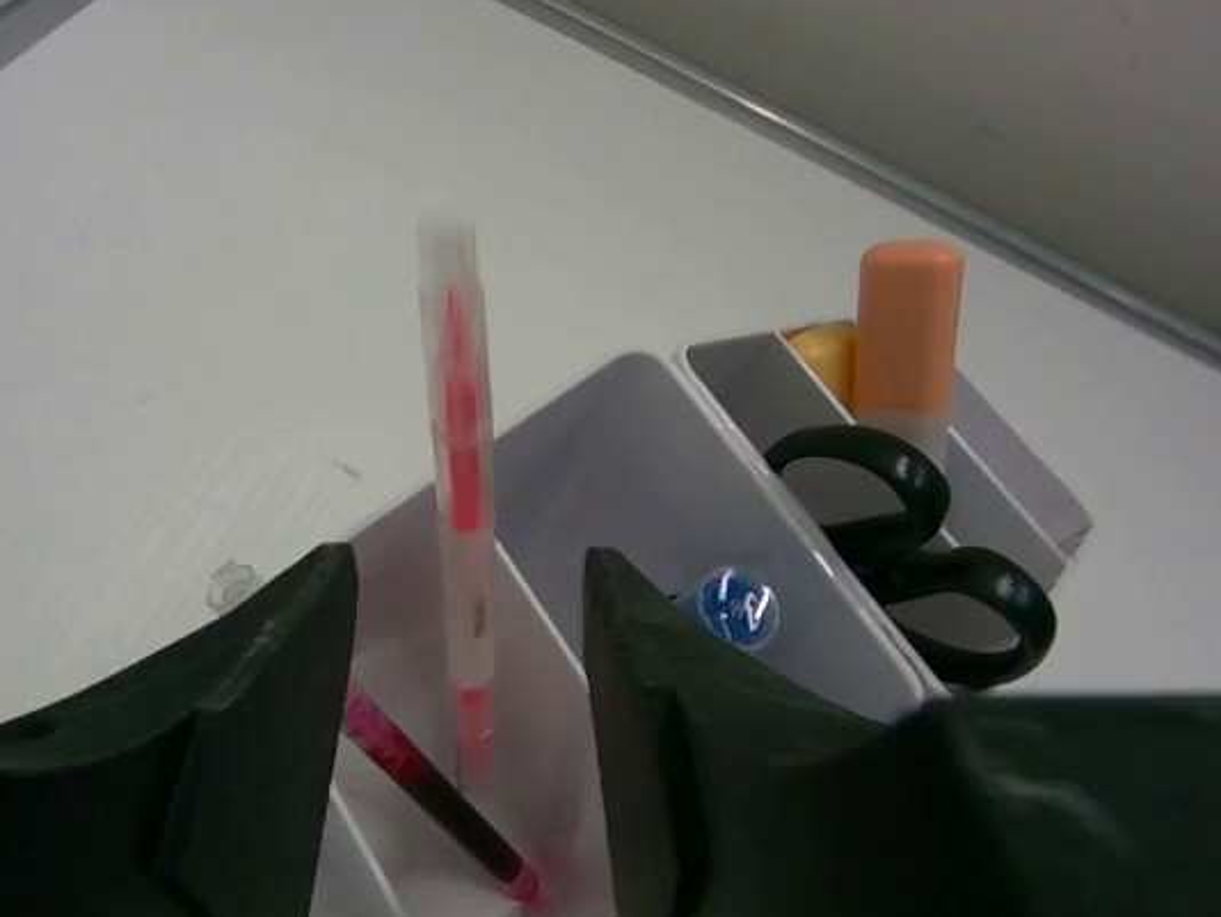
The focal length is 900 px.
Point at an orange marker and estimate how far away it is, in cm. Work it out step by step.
Location: (908, 319)
Edge pixels: (856, 346), (954, 355)
Apparent size = sqrt((954 - 856)**2 + (355 - 346)**2) = 98 px
Real size ~ 2.3 cm
Distance = focal length * real size / apparent size = 900 * 2.3 / 98 = 21.1 cm
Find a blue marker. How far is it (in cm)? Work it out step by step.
Location: (735, 604)
Edge pixels: (699, 585), (773, 630)
Apparent size = sqrt((773 - 699)**2 + (630 - 585)**2) = 87 px
Real size ~ 1.7 cm
Distance = focal length * real size / apparent size = 900 * 1.7 / 87 = 17.6 cm
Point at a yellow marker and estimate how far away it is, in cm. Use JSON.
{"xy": [826, 346], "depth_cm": 23.0}
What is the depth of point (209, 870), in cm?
8.0
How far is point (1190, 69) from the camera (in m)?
0.43
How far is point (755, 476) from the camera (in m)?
0.18
